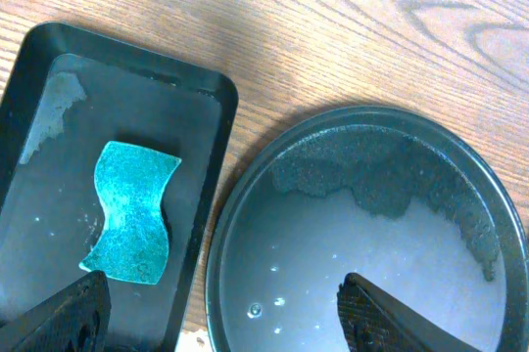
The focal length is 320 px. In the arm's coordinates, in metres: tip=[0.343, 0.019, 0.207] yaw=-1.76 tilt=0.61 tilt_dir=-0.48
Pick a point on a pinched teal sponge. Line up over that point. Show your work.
Pinched teal sponge: at (134, 170)
Going straight down, the gripper lands at: (179, 240)
Gap right in the image ≈ -0.042 m
Gap up in the image ≈ 0.061 m
Image right, in the arm's axes = (cos(yaw), sin(yaw)) = (cos(-1.76), sin(-1.76)) = (-0.188, -0.982)
Image up, in the arm's axes = (-sin(yaw), cos(yaw)) = (0.982, -0.188)
Move = gap right × image right + gap up × image up = -0.042 × (-0.188, -0.982) + 0.061 × (0.982, -0.188) = (0.068, 0.030) m
Target = tip + move = (0.343, 0.019) + (0.068, 0.030) = (0.411, 0.049) m
Distance to move = √(0.068² + 0.030²) = 0.074 m
Lined up before moving (within 0.02 m)? 0.074 ≥ 0.02, so no
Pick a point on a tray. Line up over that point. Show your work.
Tray: at (97, 92)
Going straight down, the gripper lands at: (179, 240)
Gap right in the image ≈ -0.083 m
Gap up in the image ≈ 0.141 m
Image right, in the arm's axes = (cos(yaw), sin(yaw)) = (cos(-1.76), sin(-1.76)) = (-0.188, -0.982)
Image up, in the arm's axes = (-sin(yaw), cos(yaw)) = (0.982, -0.188)
Move = gap right × image right + gap up × image up = -0.083 × (-0.188, -0.982) + 0.141 × (0.982, -0.188) = (0.154, 0.055) m
Target = tip + move = (0.343, 0.019) + (0.154, 0.055) = (0.497, 0.074) m
Distance to move = √(0.154² + 0.055²) = 0.164 m
Lined up before moving (within 0.02 m)? 0.164 ≥ 0.02, so no
